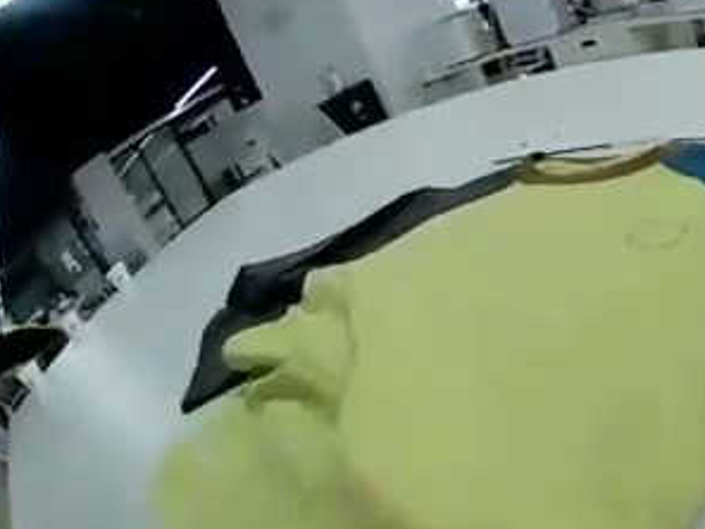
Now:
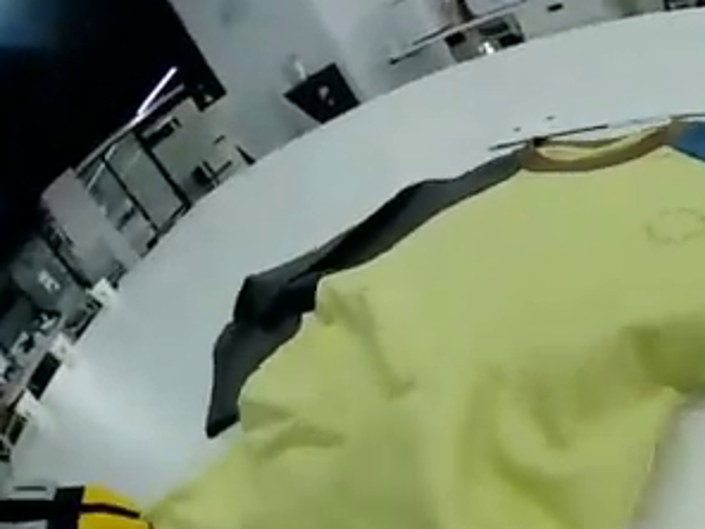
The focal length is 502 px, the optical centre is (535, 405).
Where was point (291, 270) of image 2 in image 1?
[285, 263]
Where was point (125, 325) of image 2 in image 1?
[131, 305]
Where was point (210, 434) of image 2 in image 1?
[185, 411]
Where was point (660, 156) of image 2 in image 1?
[651, 171]
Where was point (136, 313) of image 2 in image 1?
[144, 295]
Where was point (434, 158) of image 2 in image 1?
[441, 170]
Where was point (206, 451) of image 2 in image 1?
[179, 426]
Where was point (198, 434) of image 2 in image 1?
[174, 410]
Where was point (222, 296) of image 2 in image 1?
[221, 285]
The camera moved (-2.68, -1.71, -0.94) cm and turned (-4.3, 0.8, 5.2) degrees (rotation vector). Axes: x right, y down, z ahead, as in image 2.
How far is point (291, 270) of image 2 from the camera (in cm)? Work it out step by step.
Same point in image 1: (285, 263)
Lens distortion: too large to triangulate
Depth ≈ 37.8 cm
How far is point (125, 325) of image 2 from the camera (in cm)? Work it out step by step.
Same point in image 1: (131, 305)
Lens distortion: too large to triangulate
Depth ≈ 77.2 cm
